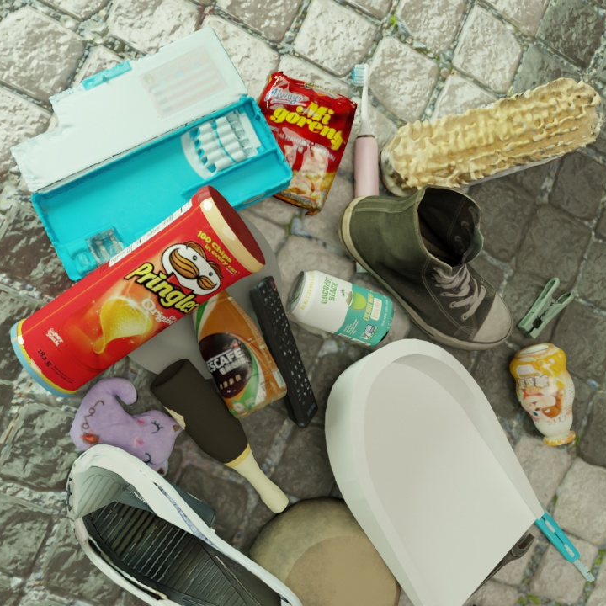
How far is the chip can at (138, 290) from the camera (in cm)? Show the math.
Opposite edges: (30, 376), (243, 221)
Real size across the line of sight ≈ 23.2 cm
Apparent size = √((243 - 30)² + (376 - 221)²) = 263 px
Focal length ≈ 770 px
Distance from the camera = focal length × real size / apparent size = 770 × 23.2 / 263 = 67.9 cm
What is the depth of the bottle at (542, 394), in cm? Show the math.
Opposite edges: (533, 344), (560, 445)
Real size across the line of sight ≈ 11.6 cm
Apparent size = √((560 - 533)² + (445 - 344)²) = 105 px
Distance from the camera = focal length × real size / apparent size = 770 × 11.6 / 105 = 85.1 cm
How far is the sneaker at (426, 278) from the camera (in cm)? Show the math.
Opposite edges: (347, 206), (504, 340)
Real size across the line of sight ≈ 20.9 cm
Apparent size = √((504 - 347)² + (340 - 206)²) = 206 px
Distance from the camera = focal length × real size / apparent size = 770 × 20.9 / 206 = 78.1 cm
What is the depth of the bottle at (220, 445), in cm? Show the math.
Opposite edges: (165, 369), (285, 508)
Real size across the line of sight ≈ 17.9 cm
Apparent size = √((285 - 165)² + (508 - 369)²) = 184 px
Distance from the camera = focal length × real size / apparent size = 770 × 17.9 / 184 = 74.9 cm
